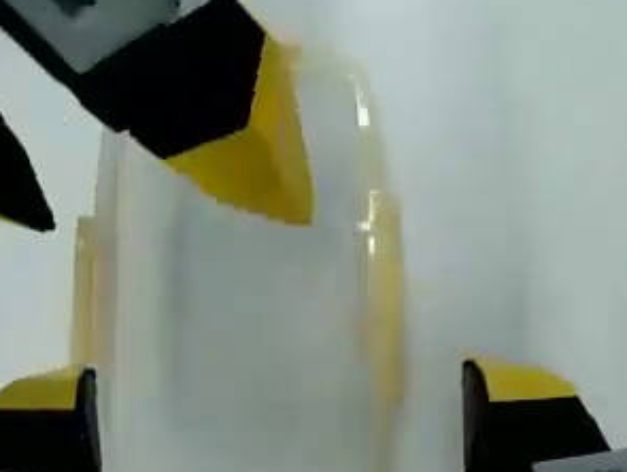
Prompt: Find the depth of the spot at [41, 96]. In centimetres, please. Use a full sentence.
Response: Measured from the camera, the spot at [41, 96] is 27.3 centimetres away.

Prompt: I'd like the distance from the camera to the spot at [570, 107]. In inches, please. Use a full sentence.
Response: The estimated depth of the spot at [570, 107] from the camera is 7.7 inches.

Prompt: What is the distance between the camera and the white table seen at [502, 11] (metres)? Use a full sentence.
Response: The white table seen at [502, 11] lies at roughly 0.212 metres from the camera.

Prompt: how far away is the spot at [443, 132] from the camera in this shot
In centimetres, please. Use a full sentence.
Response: The camera is separated from the spot at [443, 132] by 20.8 centimetres.

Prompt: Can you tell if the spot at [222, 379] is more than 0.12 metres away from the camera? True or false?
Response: true

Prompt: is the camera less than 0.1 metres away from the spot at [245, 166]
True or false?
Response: true

